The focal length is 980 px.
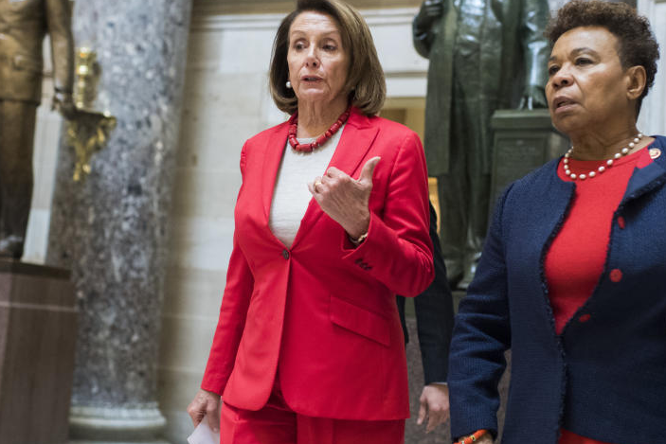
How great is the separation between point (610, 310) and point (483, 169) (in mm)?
3149

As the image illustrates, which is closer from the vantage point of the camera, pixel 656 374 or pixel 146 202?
pixel 656 374

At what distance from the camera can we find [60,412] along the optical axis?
615 cm

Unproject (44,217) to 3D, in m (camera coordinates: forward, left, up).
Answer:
(8.21, 2.40, 0.04)

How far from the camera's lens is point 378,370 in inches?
80.1

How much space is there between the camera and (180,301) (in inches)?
315

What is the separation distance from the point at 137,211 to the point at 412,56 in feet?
7.86

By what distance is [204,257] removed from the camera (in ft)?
26.3

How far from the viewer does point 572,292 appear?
1.81 meters

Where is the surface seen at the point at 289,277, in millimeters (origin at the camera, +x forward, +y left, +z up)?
(2071, 92, -118)

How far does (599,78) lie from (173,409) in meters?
6.51

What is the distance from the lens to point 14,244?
20.2 feet

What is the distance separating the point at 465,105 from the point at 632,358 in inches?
132

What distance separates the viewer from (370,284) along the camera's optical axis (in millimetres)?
2070

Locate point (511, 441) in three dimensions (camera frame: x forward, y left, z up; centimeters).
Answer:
(185, -34, -42)

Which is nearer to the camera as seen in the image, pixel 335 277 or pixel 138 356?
pixel 335 277

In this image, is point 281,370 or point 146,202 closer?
point 281,370

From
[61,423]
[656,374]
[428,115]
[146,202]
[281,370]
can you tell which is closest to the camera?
[656,374]

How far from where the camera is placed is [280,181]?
7.21 ft

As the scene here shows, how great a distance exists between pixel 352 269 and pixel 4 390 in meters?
4.19

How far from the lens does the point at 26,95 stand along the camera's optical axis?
242 inches

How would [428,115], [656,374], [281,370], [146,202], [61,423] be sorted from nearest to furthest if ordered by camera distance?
[656,374]
[281,370]
[428,115]
[61,423]
[146,202]

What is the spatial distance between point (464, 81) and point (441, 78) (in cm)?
12
